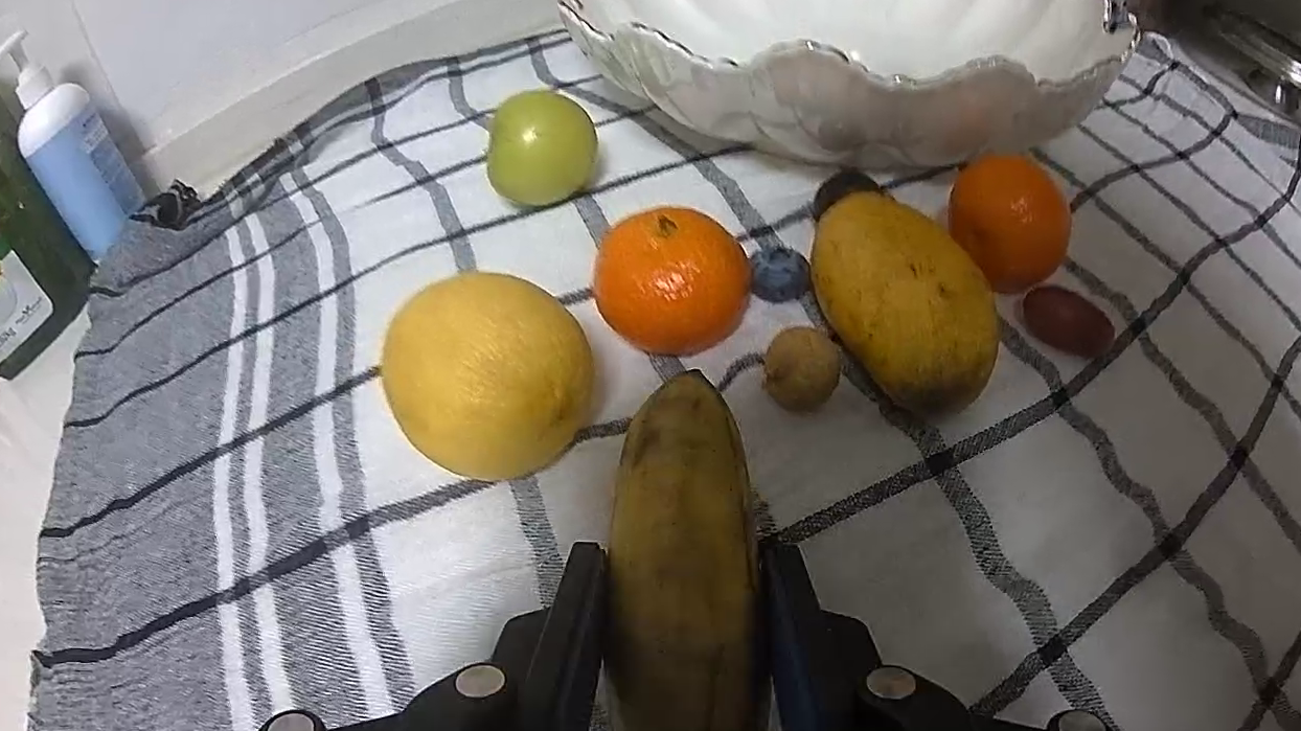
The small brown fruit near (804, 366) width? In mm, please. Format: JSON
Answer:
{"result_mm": 22}
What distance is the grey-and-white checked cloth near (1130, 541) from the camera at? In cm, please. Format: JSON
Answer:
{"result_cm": 14.6}
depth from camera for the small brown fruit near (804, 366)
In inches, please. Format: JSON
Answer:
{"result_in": 6.9}
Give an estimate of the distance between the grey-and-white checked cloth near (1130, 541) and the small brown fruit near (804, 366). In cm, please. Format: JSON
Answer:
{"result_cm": 10.8}
